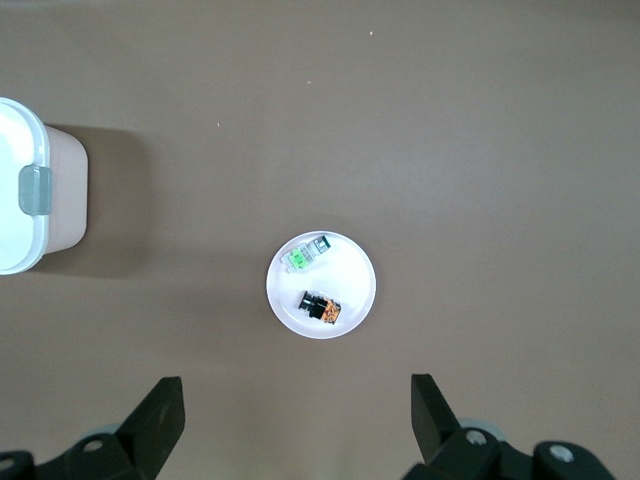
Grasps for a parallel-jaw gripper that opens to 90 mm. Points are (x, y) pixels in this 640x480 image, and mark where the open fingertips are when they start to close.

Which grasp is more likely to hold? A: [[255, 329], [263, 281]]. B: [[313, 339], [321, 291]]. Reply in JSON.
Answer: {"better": "B", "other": "slips"}

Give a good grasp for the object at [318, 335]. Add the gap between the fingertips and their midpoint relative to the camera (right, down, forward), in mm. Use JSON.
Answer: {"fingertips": [[359, 289], [380, 292]], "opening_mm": 36, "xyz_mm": [82, 86, 667]}

